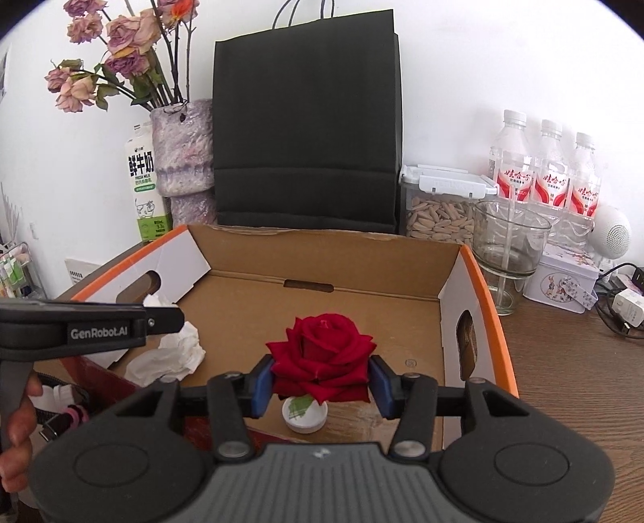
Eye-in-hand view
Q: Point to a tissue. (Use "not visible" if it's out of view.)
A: <177, 354>
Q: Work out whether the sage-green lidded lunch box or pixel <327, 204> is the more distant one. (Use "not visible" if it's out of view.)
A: not visible
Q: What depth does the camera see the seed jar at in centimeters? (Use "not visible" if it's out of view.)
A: 31.5
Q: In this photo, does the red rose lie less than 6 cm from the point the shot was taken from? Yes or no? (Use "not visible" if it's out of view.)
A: No
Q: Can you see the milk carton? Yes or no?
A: Yes
